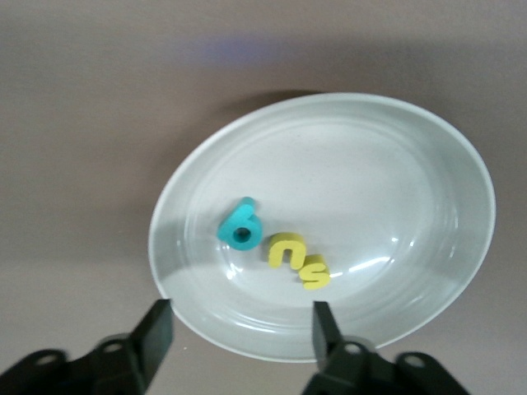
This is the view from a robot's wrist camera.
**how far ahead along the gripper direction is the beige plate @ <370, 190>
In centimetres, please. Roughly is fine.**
3 centimetres.

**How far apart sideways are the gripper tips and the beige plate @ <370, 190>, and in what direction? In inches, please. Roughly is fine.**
Right by 3 inches.

